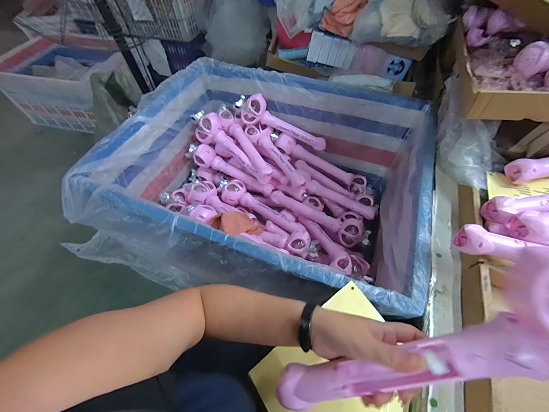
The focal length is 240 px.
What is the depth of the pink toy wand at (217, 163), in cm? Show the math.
Edge pixels: (194, 148), (269, 195)
Real size ≈ 33.6 cm
Size in pixels = sqrt((269 - 194)^2 + (195 - 148)^2) = 89 px
Depth = focal length * real size / size in pixels = 240 * 33.6 / 89 = 90.6 cm
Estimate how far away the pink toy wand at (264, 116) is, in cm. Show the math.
Edge pixels: (248, 97), (322, 150)
Real size ≈ 34.0 cm
Size in pixels = sqrt((322 - 248)^2 + (150 - 97)^2) = 91 px
Depth = focal length * real size / size in pixels = 240 * 34.0 / 91 = 89.7 cm
